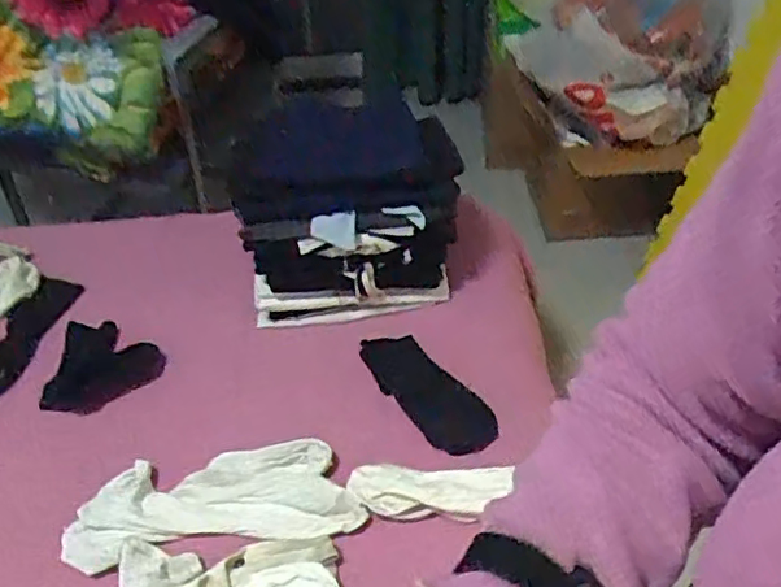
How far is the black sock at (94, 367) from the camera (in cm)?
98.2
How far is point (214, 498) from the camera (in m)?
0.817
